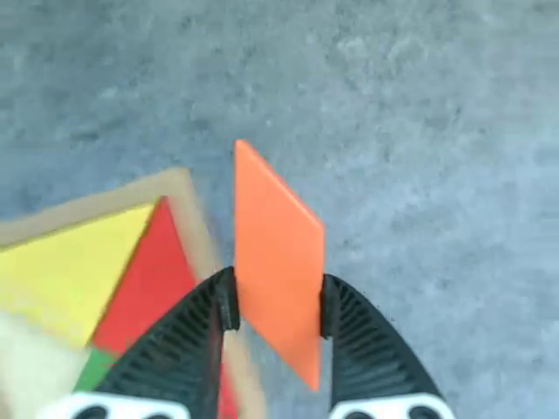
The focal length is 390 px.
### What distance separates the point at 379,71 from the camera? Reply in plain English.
That's 0.156 m.

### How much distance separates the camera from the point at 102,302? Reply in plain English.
The point at 102,302 sits about 0.158 m away.

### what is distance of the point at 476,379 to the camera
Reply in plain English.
The camera is 0.156 m from the point at 476,379.

